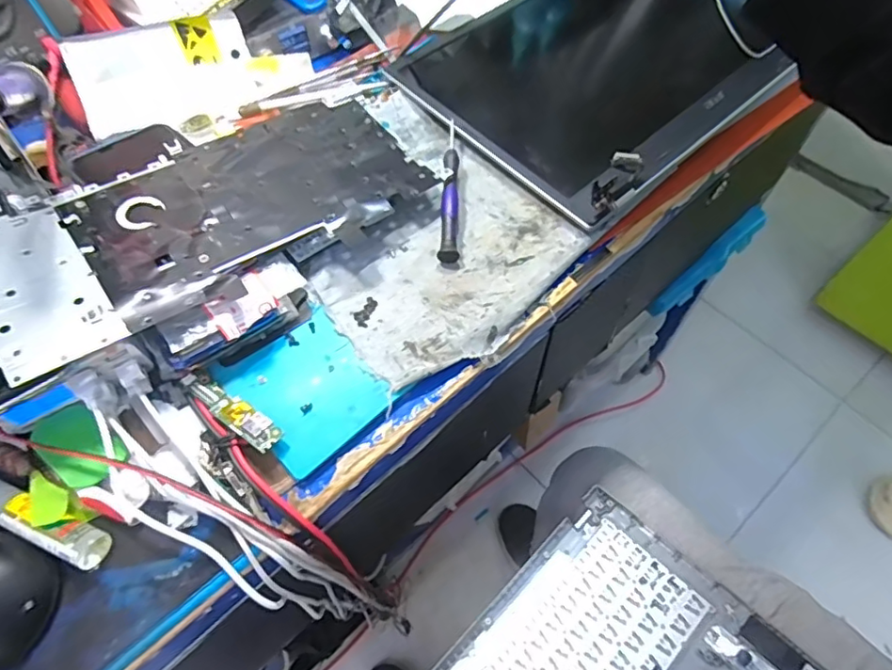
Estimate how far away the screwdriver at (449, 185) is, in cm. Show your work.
Edge pixels: (450, 120), (449, 264)
Actual size across the view ≈ 11.0 cm
Size in pixels = √((450 − 449)² + (264 − 120)²) = 144 px
Focal length ≈ 560 px
Distance from the camera = focal length × actual size / size in pixels = 560 × 11.0 / 144 = 42.8 cm
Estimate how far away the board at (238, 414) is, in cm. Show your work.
Edge pixels: (185, 377), (275, 443)
Actual size across the view ≈ 6.9 cm
Size in pixels = √((275 − 185)² + (443 − 377)²) = 112 px
Distance from the camera = focal length × actual size / size in pixels = 560 × 6.9 / 112 = 34.5 cm
